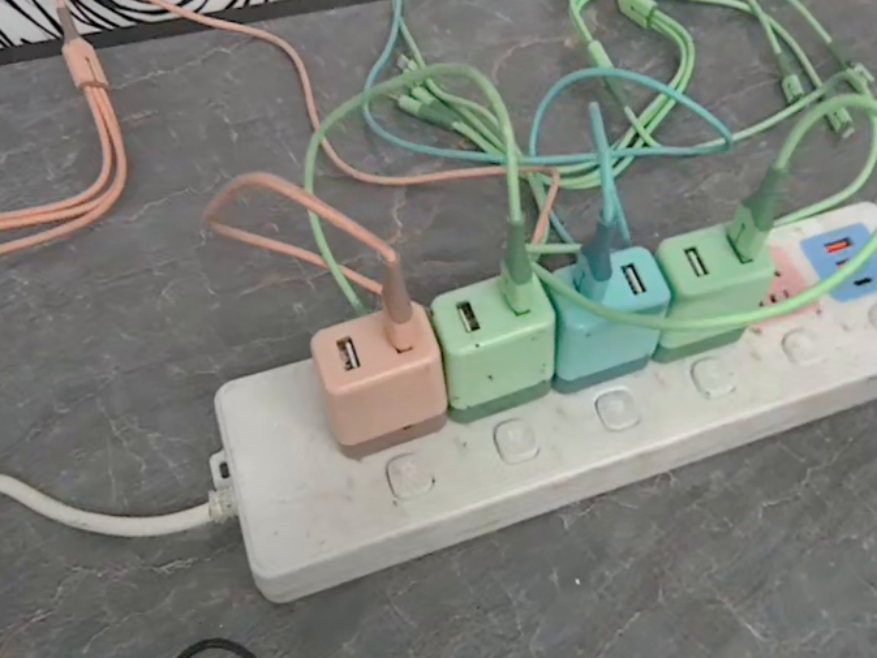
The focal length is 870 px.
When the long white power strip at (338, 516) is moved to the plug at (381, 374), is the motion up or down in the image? Up.
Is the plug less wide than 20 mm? Nope.
